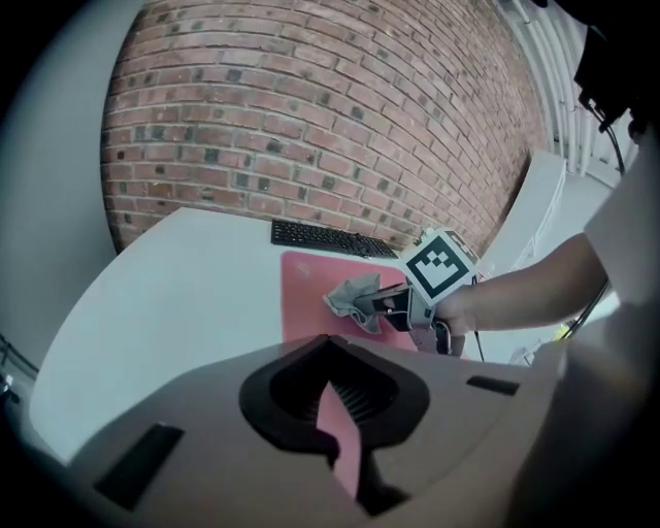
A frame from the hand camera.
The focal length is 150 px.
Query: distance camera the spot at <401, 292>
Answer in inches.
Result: 7.3 inches.
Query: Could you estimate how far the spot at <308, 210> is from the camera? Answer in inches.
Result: 20.0 inches.
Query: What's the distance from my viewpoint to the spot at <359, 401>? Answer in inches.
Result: 2.8 inches.
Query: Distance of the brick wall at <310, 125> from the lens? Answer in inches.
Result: 13.8 inches.
